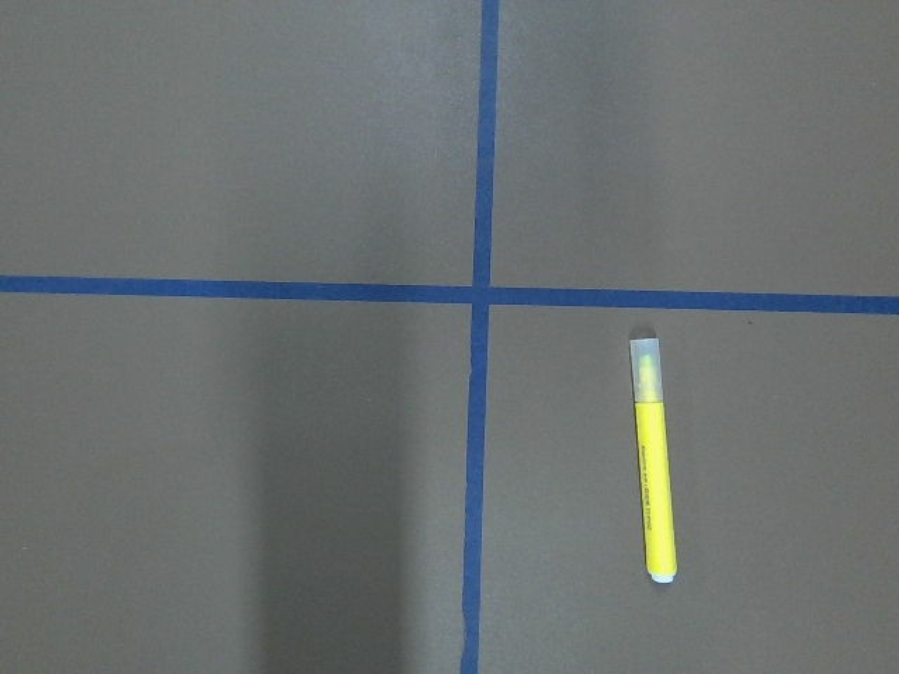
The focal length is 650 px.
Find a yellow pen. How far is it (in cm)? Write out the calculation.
Pixel: (644, 350)
Endpoints: (643, 338), (663, 582)
Size in pixels = sqrt((663 - 643)^2 + (582 - 338)^2) = 245 px
Actual size ≈ 13.3 cm
Distance from the camera = focal length * actual size / size in pixels = 650 * 13.3 / 245 = 35.3 cm
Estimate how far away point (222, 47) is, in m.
0.39
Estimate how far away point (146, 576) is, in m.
0.38
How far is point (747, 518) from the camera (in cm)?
36.5
